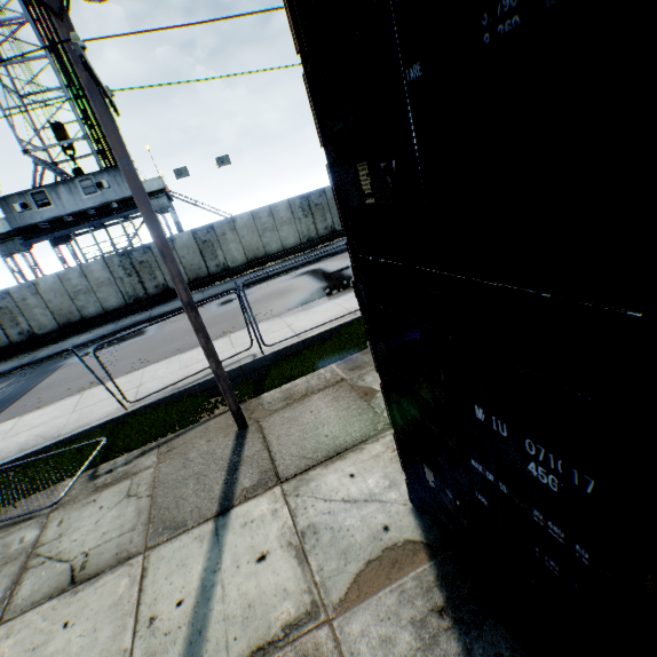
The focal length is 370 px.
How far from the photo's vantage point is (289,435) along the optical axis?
664cm

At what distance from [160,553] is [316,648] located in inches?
105

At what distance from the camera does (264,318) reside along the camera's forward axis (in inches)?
548

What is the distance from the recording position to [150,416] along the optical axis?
8732 millimetres

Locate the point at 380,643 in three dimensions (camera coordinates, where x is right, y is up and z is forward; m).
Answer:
(0.47, -2.92, 3.43)

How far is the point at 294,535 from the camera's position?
15.5 feet

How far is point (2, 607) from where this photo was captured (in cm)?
489

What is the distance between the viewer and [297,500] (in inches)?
206

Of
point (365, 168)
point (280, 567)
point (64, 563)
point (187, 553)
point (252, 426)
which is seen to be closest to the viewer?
point (365, 168)

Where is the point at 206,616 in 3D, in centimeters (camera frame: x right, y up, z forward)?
(-137, -321, 407)

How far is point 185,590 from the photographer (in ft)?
14.5

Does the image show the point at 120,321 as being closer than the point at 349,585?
No

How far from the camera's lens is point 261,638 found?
3.73 metres

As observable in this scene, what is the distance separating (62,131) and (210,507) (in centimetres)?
3075

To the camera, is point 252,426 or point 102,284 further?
point 102,284

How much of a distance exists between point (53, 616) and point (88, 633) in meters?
0.75

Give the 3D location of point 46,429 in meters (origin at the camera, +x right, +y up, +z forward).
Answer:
(-7.65, -2.74, 9.72)

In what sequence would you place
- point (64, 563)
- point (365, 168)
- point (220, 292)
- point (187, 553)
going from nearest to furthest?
point (365, 168) < point (187, 553) < point (64, 563) < point (220, 292)

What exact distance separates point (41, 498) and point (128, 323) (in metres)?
13.5

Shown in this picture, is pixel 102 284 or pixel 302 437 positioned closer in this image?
pixel 302 437

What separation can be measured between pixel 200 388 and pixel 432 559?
24.6 ft

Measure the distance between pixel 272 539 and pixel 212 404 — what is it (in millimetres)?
4503

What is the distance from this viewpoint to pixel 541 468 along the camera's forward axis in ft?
6.98
